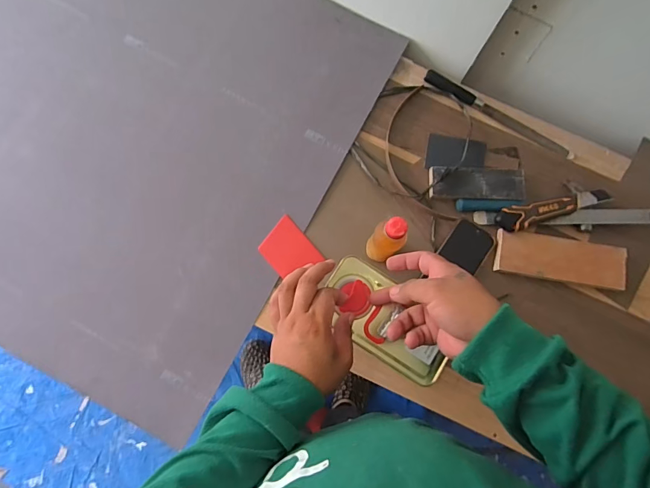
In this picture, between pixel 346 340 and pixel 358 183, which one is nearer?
pixel 346 340

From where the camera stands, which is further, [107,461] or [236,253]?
[107,461]

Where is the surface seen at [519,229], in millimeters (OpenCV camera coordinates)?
(350, -26, 710)

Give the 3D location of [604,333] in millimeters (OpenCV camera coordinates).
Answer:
(510, 164, 722)

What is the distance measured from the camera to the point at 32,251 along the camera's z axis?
723 millimetres

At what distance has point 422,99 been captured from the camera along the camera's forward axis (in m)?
0.782

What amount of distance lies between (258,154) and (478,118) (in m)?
0.435

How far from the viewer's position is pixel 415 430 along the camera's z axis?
350 mm

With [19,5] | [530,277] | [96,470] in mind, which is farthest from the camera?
[96,470]

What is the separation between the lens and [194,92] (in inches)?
29.99

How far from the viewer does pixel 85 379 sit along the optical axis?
696 mm

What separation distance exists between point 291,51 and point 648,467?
32.30 inches

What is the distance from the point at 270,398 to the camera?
38.4cm

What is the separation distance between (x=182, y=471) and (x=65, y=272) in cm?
54.5

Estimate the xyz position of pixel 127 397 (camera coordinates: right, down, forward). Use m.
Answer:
(-0.345, 0.266, 0.689)

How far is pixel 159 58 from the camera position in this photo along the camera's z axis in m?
0.785

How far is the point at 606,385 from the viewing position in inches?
12.21

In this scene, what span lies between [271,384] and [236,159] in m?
0.486

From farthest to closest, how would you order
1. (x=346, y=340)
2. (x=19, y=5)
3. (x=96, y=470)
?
(x=96, y=470), (x=19, y=5), (x=346, y=340)

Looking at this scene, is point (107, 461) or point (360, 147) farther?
point (107, 461)

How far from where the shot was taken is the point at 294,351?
40.2 cm

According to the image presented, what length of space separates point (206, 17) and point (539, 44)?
65.6 centimetres

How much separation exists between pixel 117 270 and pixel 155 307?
9.9 centimetres
